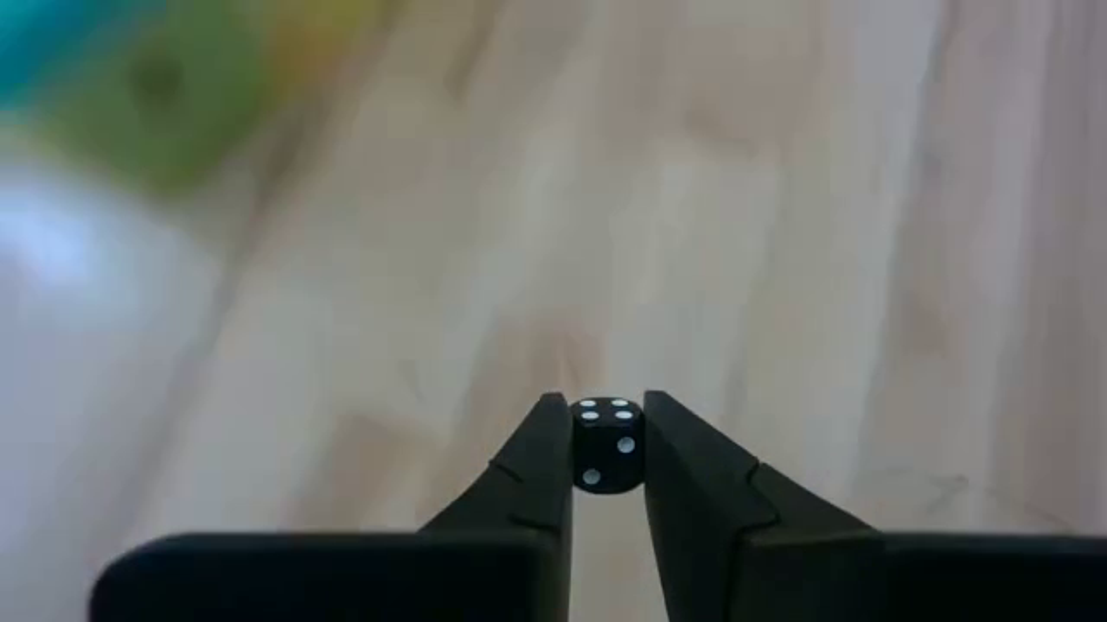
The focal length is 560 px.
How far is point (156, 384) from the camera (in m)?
0.202
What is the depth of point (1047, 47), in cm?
23.2
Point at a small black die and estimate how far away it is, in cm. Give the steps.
Location: (604, 444)
Edge pixels: (607, 398), (607, 493)
Span in pixels = 493 − 398 = 95 px
Real span ≈ 1.8 cm
Depth = focal length × real span ÷ span in pixels = 560 × 1.8 ÷ 95 = 10.6 cm
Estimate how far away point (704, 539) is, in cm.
6.9
